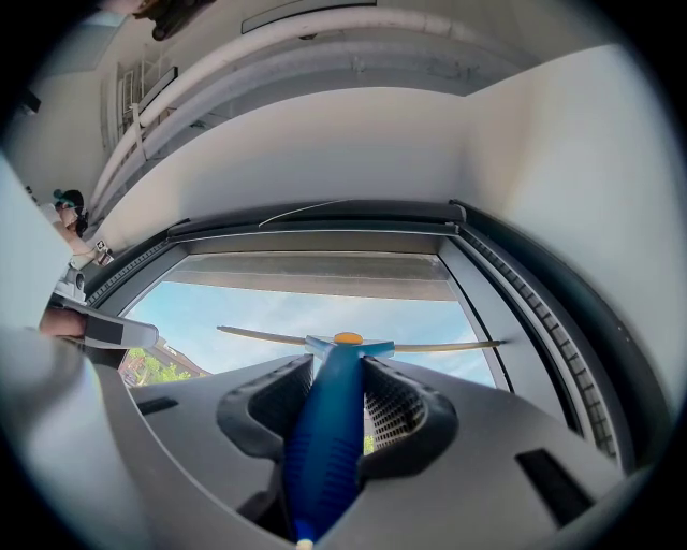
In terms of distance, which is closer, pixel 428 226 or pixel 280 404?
pixel 280 404

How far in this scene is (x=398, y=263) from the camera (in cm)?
36.6

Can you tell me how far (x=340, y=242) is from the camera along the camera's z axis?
0.349 meters

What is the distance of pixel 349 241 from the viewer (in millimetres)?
343

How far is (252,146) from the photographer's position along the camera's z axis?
1.027ft

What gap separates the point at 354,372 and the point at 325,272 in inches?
12.41

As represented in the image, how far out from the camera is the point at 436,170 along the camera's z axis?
296mm

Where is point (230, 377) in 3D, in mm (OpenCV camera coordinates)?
(-53, 48, 63)

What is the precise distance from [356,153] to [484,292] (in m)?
0.365

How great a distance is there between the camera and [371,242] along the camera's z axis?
0.336 meters

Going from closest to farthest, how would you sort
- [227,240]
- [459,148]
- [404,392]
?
[404,392] < [459,148] < [227,240]

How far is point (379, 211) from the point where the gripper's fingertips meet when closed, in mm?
264

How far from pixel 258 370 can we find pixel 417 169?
1.438ft

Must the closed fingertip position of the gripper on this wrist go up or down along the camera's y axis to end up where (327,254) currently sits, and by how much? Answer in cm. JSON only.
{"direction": "up", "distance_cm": 11.3}

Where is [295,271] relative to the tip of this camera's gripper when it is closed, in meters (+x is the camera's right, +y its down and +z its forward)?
(-0.105, -0.074, 0.305)

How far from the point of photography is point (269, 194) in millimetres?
388

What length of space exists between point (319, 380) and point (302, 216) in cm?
27.9

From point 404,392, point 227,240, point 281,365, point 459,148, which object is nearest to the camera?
point 404,392

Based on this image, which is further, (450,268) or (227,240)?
(227,240)

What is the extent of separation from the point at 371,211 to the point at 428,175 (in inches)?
7.37

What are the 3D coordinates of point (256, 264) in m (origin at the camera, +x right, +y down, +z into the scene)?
(-0.236, -0.042, 0.432)

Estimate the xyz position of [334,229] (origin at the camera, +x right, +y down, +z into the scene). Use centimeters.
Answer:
(-0.8, -8.9, 27.8)

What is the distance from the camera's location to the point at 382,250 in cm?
34.9

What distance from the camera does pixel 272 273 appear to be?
1.368ft

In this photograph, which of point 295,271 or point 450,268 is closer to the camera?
point 450,268

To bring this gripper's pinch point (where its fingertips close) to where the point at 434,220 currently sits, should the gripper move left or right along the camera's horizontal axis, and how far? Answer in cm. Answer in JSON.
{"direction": "right", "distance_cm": 18.6}

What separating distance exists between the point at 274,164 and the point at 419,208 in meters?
0.357
